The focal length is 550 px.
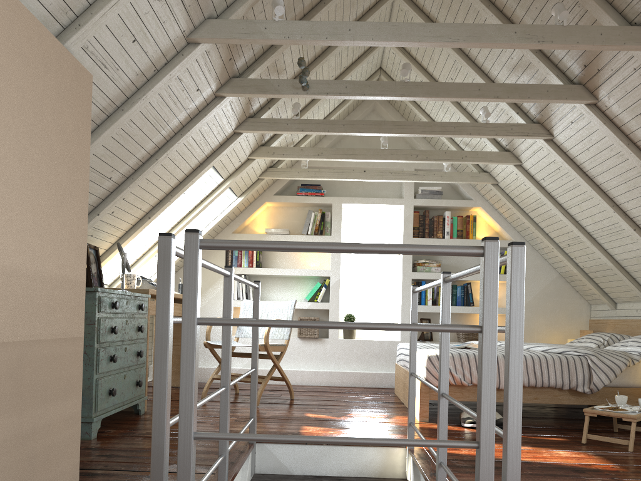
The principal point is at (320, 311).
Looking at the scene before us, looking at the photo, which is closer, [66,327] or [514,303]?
[514,303]

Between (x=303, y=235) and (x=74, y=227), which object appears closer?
(x=74, y=227)

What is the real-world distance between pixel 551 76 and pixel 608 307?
262 cm

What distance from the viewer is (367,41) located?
2.44 metres

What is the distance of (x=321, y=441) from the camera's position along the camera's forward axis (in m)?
1.19

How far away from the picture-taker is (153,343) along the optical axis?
5.40 metres

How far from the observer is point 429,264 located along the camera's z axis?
5365 mm

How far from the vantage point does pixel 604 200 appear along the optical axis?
12.0 ft

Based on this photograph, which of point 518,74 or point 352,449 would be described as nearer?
point 352,449

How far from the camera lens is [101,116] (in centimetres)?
247

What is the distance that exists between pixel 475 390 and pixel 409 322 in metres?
1.87

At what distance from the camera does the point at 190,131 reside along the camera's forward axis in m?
3.12

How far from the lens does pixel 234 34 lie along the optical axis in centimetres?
245

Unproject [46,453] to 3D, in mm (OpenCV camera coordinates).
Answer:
(-914, 472, 1837)

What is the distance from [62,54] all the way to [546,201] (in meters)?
3.59

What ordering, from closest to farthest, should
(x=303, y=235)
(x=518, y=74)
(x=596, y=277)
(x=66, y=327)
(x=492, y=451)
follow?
1. (x=492, y=451)
2. (x=66, y=327)
3. (x=518, y=74)
4. (x=596, y=277)
5. (x=303, y=235)

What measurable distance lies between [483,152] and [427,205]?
1174 millimetres

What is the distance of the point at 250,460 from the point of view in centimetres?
274

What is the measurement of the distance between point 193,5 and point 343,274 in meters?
3.46

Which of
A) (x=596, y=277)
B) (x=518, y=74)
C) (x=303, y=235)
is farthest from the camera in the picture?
(x=303, y=235)

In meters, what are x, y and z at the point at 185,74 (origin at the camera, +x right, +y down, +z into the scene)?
(-0.66, -1.16, 2.70)

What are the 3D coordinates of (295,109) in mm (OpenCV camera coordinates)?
(-169, -1348, 3671)

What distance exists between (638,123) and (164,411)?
289 centimetres
